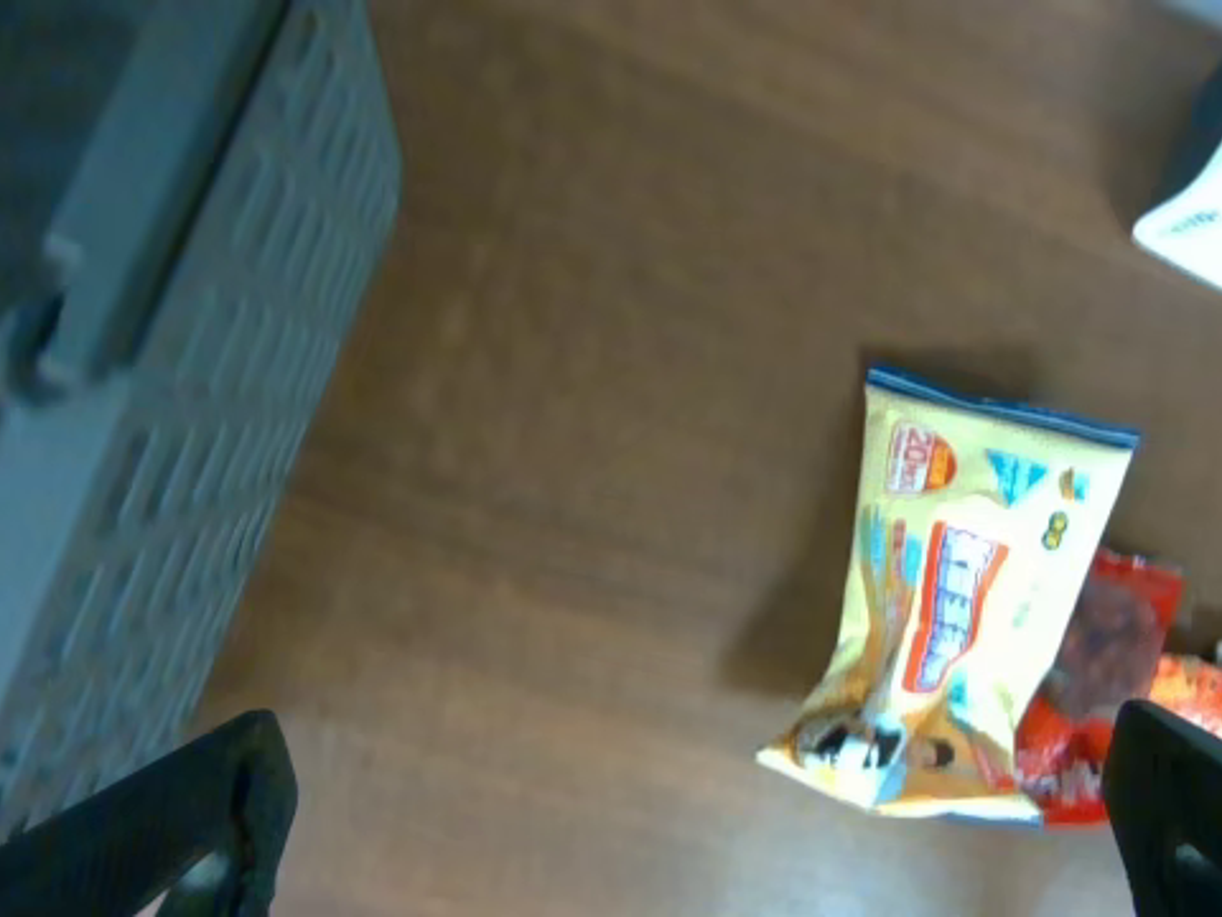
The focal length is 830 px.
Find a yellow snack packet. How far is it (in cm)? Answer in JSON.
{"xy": [994, 475], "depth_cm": 41.5}
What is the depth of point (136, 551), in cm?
21.8
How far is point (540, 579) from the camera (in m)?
0.42
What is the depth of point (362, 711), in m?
0.41
